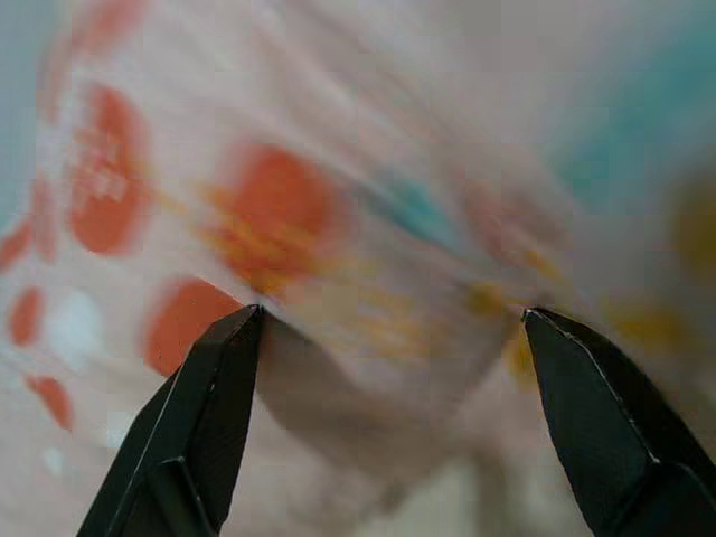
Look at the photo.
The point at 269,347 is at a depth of 4.3 inches.
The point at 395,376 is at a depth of 4.2 inches.
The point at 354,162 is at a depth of 3.7 inches.
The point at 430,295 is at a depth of 4.0 inches.
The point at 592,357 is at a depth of 3.3 inches.
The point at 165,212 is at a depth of 4.2 inches.
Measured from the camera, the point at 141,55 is 4.1 inches away.
